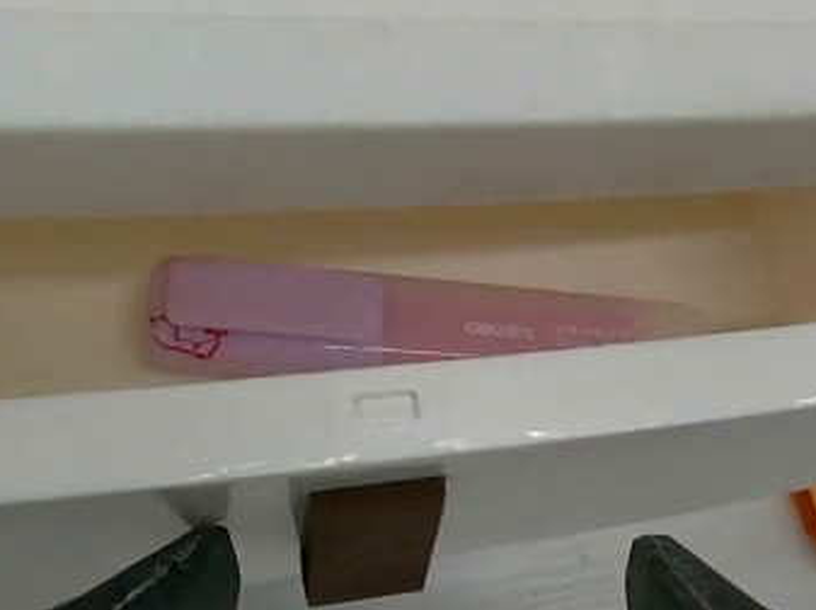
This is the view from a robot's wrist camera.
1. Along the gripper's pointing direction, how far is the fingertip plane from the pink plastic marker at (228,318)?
around 5.4 centimeters
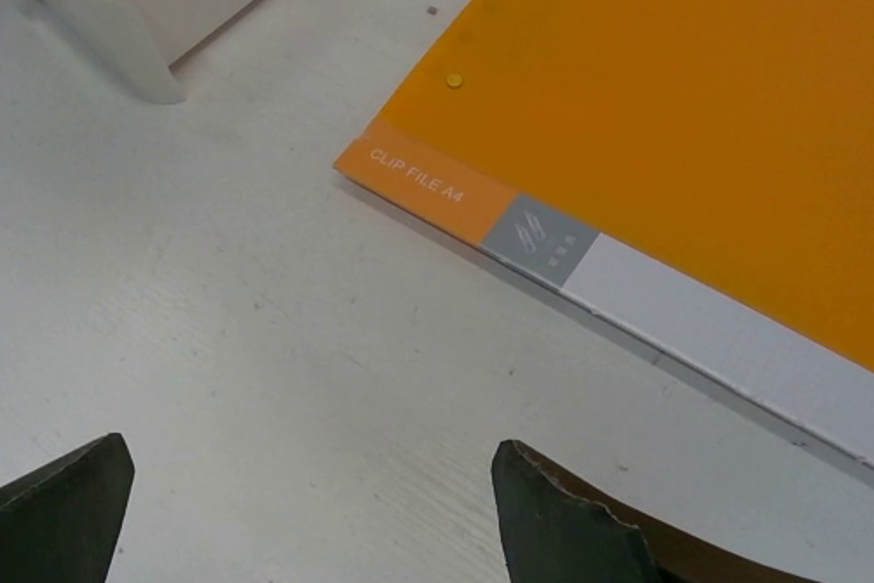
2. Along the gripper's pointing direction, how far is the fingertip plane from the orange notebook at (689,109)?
around 22.3 centimeters
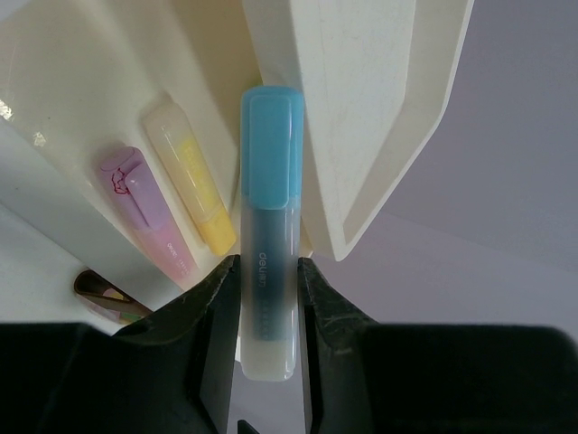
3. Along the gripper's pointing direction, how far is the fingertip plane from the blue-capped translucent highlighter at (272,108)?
around 2.6 centimeters
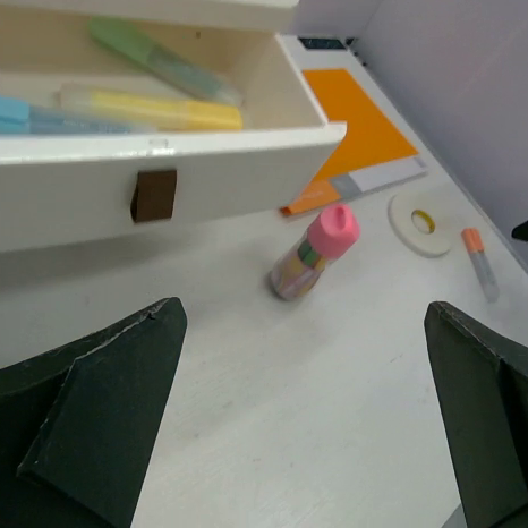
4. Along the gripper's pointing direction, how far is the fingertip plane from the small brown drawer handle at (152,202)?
around 9.6 centimeters
